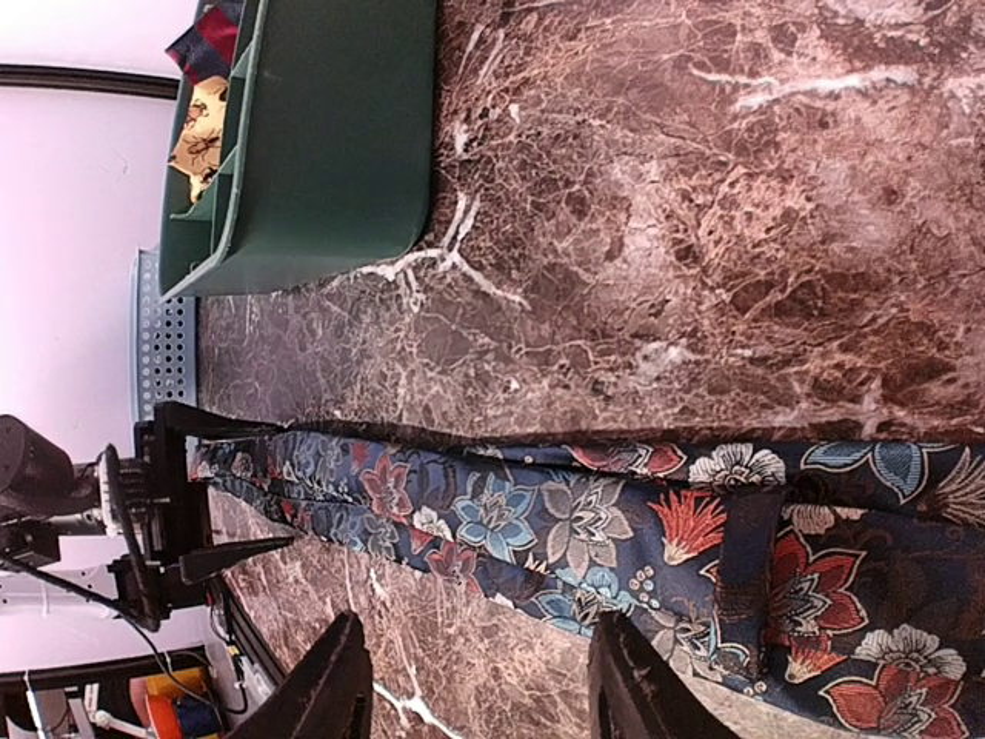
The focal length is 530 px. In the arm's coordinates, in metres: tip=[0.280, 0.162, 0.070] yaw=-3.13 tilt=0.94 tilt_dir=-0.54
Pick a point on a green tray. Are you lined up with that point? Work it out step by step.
Green tray: at (319, 191)
Where the gripper would land if lowered vertically: (624, 571)
Error right in the image ≈ -0.093 m
Error up in the image ≈ 0.113 m
Image right, in the arm's axes = (cos(yaw), sin(yaw)) = (cos(-3.13), sin(-3.13)) = (-1.000, -0.012)
Image up, in the arm's axes = (-sin(yaw), cos(yaw)) = (0.012, -1.000)
Move = error right × image right + error up × image up = -0.093 × (-1.000, -0.012) + 0.113 × (0.012, -1.000) = (0.094, -0.112) m
New position = tip + move = (0.280, 0.162) + (0.094, -0.112) = (0.374, 0.050) m
Length of the move = √(0.094² + (-0.112)²) = 0.146 m
Lined up (within 0.02 m)? 0.146 ≥ 0.02, so no
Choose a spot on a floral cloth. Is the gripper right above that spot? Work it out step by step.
Floral cloth: at (802, 576)
Where the gripper would land if lowered vertically: (624, 571)
Error right in the image ≈ 0.046 m
Error up in the image ≈ 0.007 m
Image right, in the arm's axes = (cos(yaw), sin(yaw)) = (cos(-3.13), sin(-3.13)) = (-1.000, -0.012)
Image up, in the arm's axes = (-sin(yaw), cos(yaw)) = (0.012, -1.000)
Move = error right × image right + error up × image up = 0.046 × (-1.000, -0.012) + 0.007 × (0.012, -1.000) = (-0.046, -0.008) m
New position = tip + move = (0.280, 0.162) + (-0.046, -0.008) = (0.234, 0.154) m
Length of the move = √((-0.046)² + (-0.008)²) = 0.047 m
Lined up (within 0.02 m)? 0.047 ≥ 0.02, so no
